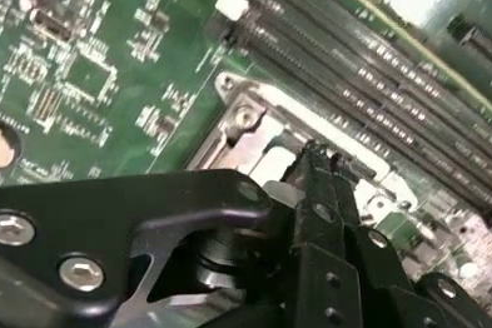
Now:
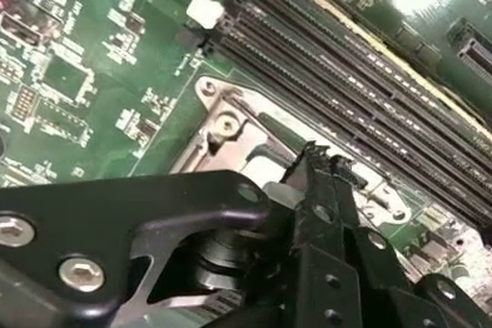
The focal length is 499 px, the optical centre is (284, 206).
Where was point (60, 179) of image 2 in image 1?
[73, 179]
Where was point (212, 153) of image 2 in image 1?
[230, 146]
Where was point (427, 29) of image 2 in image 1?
[431, 22]
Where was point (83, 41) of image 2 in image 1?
[108, 40]
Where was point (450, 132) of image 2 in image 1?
[452, 119]
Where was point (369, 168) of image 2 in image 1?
[379, 157]
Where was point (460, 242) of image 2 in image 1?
[463, 230]
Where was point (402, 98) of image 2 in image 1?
[409, 87]
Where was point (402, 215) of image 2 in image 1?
[408, 205]
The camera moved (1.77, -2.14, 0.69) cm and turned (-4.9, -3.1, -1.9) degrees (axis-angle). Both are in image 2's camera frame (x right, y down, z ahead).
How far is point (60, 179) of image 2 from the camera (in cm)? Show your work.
Match in image 1: (73, 179)
Lens distortion: small
With the camera's turn undone = (73, 179) rotated by (4.9, 3.1, 1.9) degrees = (104, 130)
Parallax in y = 130 − 179 = -49 px
Pixels from centre = 130 − 206 = -76 px
Depth = (focal length × move down − pixels from centre × move ahead) ÷ parallax = (499 × (-2.14) − (-76) × 0.69) ÷ (-49) = (-1067.86 − (-52.44)) ÷ (-49) = -1015.42 ÷ (-49) = 20.7 cm
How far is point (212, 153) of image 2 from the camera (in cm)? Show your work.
Match in image 1: (230, 146)
Lens distortion: small
With the camera's turn undone = (230, 146) rotated by (4.9, 3.1, 1.9) degrees = (259, 101)
Parallax in y = 101 − 153 = -52 px
Pixels from centre = 101 − 206 = -105 px
Depth = (focal length × move down − pixels from centre × move ahead) ÷ parallax = (499 × (-2.14) − (-105) × 0.69) ÷ (-52) = (-1067.86 − (-72.45)) ÷ (-52) = -995.41 ÷ (-52) = 19.1 cm
